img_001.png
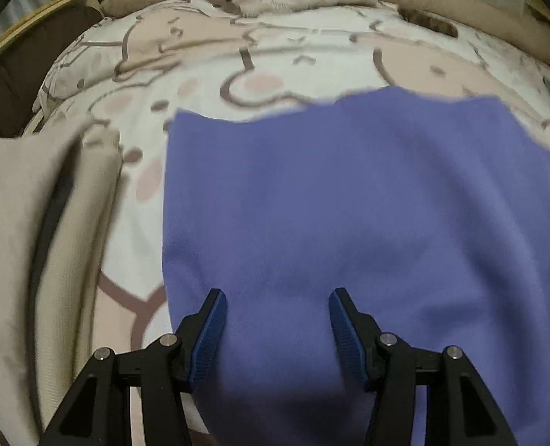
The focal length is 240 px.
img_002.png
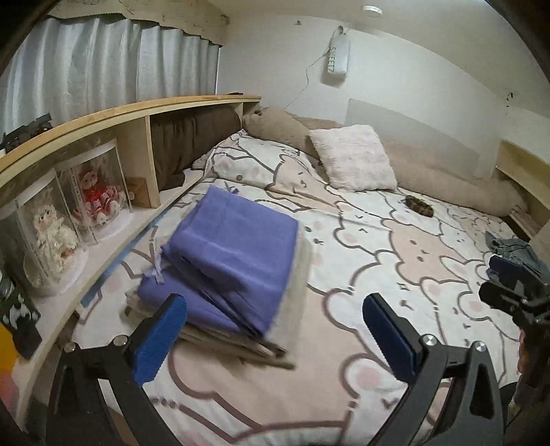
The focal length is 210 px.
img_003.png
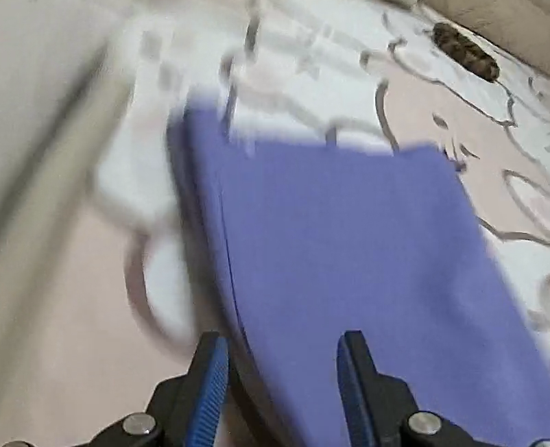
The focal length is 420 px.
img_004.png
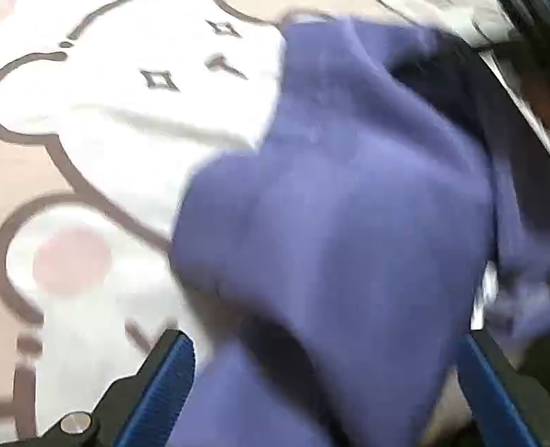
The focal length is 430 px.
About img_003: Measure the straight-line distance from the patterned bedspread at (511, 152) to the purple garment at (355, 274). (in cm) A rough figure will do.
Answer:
41 centimetres
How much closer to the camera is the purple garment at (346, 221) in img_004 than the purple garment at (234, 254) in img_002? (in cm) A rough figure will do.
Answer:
7 centimetres
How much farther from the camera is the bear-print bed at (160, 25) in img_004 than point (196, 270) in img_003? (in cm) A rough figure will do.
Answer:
10 centimetres
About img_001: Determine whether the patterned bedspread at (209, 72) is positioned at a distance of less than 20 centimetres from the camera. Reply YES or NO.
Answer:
NO
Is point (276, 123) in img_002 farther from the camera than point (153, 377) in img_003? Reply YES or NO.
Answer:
YES
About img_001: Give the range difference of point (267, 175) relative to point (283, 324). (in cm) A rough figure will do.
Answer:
4 centimetres
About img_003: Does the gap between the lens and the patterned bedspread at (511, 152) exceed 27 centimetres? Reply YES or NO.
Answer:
YES
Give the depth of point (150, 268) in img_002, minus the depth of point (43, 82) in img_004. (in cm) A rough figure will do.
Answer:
8 centimetres
